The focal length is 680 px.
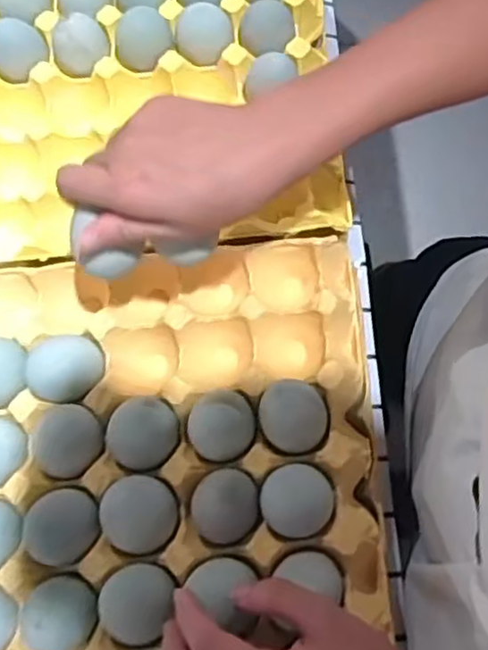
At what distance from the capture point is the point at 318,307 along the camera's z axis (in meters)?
0.449

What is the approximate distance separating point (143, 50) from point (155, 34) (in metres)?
0.015

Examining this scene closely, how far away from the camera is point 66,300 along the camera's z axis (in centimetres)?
49.1

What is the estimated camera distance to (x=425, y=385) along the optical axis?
19.98 inches

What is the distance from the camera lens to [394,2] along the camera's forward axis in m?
2.102

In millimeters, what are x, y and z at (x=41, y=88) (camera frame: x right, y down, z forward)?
(-153, -183, 528)

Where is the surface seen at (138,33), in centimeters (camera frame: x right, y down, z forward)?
(-8.1, -22.7, 51.9)

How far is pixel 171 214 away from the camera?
0.354 meters

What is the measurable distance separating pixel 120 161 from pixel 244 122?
0.067 meters

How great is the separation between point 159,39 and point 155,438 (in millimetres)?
303

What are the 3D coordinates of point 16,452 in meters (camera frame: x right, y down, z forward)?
(-0.139, 0.077, 0.462)

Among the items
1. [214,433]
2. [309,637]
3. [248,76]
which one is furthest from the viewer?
[248,76]

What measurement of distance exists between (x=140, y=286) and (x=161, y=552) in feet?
0.585

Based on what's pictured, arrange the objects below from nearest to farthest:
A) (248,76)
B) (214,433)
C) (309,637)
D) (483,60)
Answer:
1. (483,60)
2. (309,637)
3. (214,433)
4. (248,76)

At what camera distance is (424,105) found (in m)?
0.352

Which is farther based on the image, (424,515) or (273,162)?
(424,515)

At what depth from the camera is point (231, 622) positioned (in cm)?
39.9

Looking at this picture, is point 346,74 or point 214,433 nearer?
point 346,74

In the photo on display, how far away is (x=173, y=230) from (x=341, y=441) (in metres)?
0.173

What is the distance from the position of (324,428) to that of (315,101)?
0.204m

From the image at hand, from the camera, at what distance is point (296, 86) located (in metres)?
0.351

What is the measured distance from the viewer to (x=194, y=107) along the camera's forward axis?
36.1 centimetres

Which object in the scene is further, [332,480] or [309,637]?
[332,480]
